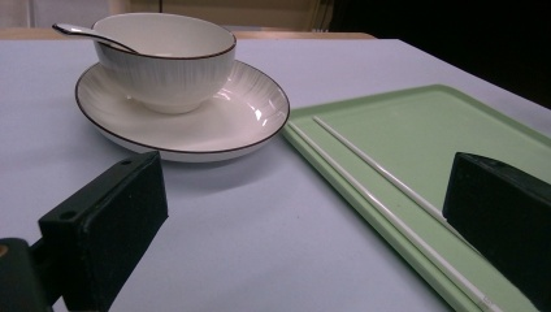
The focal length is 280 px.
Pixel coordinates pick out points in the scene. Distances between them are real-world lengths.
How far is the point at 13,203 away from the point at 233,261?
0.139 m

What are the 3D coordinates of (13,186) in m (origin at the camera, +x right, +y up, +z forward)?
(-0.169, -0.020, 0.180)

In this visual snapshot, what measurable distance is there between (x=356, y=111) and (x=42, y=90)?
1.096ft

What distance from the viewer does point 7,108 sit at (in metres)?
0.235

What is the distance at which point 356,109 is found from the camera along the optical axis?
356mm

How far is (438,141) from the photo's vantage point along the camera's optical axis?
1.126 feet

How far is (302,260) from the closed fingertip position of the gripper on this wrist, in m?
0.098

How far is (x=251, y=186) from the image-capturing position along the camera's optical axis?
22.5 centimetres

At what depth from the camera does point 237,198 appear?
0.698ft

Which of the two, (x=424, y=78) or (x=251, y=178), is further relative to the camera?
(x=424, y=78)

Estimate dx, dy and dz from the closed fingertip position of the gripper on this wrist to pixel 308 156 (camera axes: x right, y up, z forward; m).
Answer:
(0.020, 0.002, 0.146)

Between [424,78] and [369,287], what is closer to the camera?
[369,287]

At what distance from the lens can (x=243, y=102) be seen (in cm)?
30.3

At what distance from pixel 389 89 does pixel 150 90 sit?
363mm

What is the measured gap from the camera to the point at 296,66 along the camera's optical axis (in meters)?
0.435

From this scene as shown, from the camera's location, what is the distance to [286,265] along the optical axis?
0.178 metres

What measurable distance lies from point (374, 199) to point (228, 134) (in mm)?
141

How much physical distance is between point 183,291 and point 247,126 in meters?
0.158

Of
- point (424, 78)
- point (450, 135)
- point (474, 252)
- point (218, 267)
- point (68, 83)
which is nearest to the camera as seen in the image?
point (218, 267)

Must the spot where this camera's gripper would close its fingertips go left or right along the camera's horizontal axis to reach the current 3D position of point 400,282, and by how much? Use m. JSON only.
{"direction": "right", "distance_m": 0.073}

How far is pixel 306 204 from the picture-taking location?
0.223 metres

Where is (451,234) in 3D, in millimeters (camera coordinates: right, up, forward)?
(142, -63, 226)

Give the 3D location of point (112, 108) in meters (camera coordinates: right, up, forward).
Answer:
(-0.140, 0.041, 0.241)

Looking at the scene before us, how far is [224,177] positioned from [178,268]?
80 millimetres

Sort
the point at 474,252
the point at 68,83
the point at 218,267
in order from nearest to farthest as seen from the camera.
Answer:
1. the point at 218,267
2. the point at 474,252
3. the point at 68,83

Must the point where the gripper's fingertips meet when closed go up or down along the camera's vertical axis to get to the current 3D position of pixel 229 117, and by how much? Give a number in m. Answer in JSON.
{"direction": "up", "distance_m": 0.040}

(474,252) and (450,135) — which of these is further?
(450,135)
